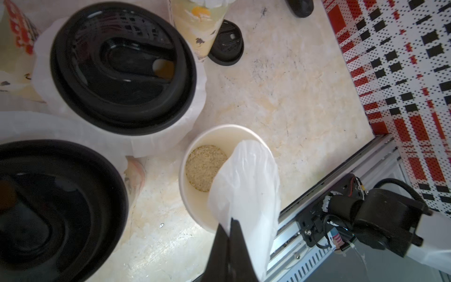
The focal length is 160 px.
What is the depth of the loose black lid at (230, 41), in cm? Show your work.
True size ≈ 8.9 cm
Opposite edges: (220, 65), (237, 26)
Apparent size = sqrt((237 - 220)^2 + (65 - 26)^2) = 43 px
Depth = focal length * true size / apparent size = 160 * 8.9 / 43 = 33.1 cm
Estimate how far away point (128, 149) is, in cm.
11.4
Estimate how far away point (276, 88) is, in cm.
36.9
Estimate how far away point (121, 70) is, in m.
0.10
